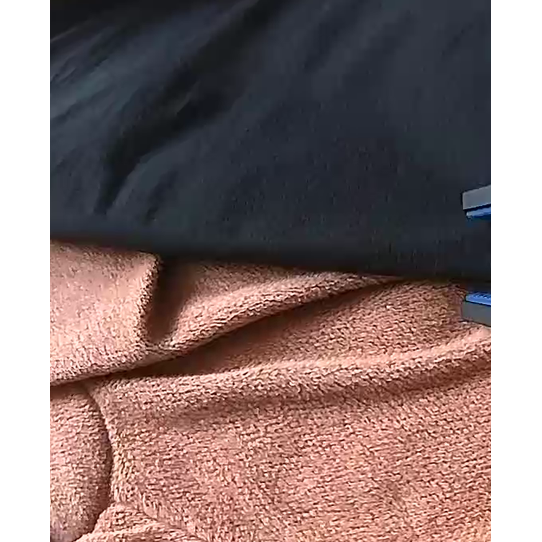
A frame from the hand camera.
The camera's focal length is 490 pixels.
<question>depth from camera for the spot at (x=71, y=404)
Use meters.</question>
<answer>About 0.144 m.</answer>
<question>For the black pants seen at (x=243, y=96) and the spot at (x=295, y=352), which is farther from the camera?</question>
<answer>The black pants seen at (x=243, y=96) lies farther out.</answer>
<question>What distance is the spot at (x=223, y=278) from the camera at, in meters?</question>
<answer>About 0.143 m from the camera.</answer>
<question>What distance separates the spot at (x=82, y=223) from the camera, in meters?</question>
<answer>0.159 m.</answer>
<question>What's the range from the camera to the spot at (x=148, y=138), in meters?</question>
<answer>Approximately 0.163 m.</answer>
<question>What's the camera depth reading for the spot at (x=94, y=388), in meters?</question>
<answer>0.144 m or so.</answer>
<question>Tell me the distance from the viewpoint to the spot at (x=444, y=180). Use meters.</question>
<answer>The camera is 0.124 m from the spot at (x=444, y=180).</answer>
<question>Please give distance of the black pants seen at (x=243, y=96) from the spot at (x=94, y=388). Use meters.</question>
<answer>Around 0.108 m, point to point.</answer>
